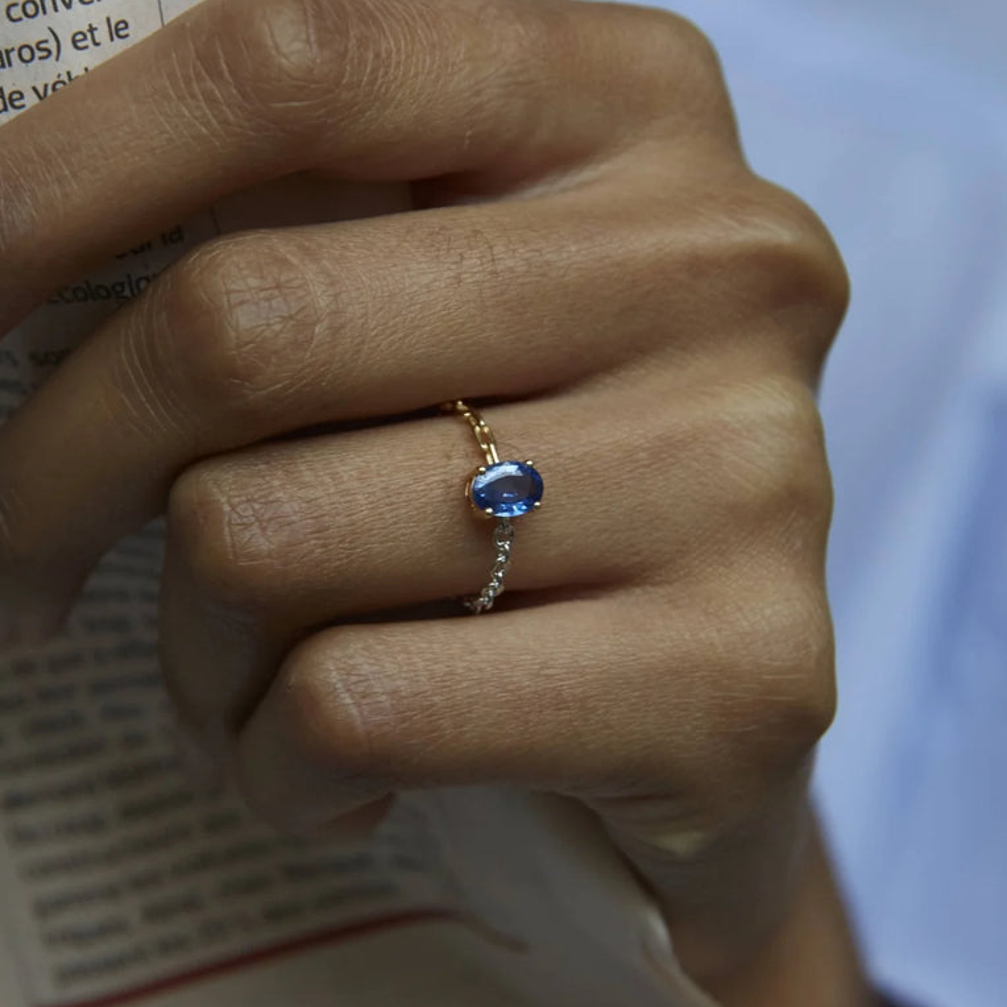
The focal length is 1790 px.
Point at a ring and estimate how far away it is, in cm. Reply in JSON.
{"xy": [497, 500], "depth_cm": 16.7}
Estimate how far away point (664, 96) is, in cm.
19.2
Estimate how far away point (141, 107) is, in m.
0.16
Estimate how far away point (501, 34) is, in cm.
17.7
